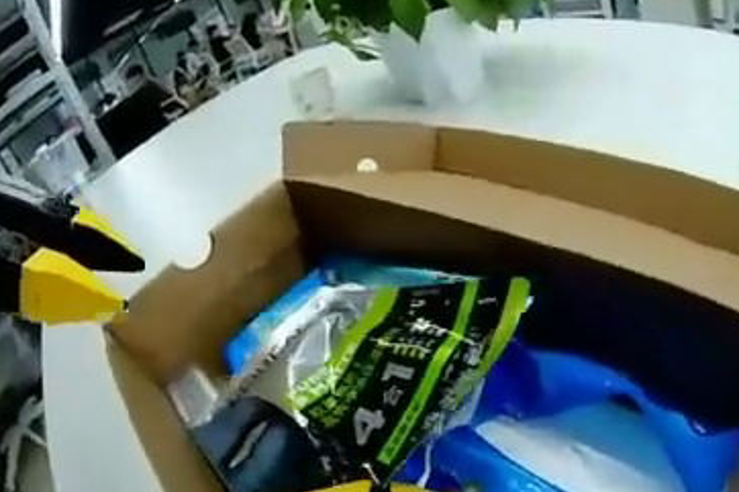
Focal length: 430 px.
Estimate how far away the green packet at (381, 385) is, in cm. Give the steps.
Physical size ≈ 8.1 cm
Edges: (323, 447), (483, 279)
Size in pixels = √((483 - 323)² + (447 - 279)²) = 232 px
Distance from the camera = focal length · physical size / size in pixels = 430 · 8.1 / 232 = 15.0 cm
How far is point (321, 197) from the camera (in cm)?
25.1
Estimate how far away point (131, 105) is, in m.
2.182
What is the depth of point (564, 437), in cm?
12.7
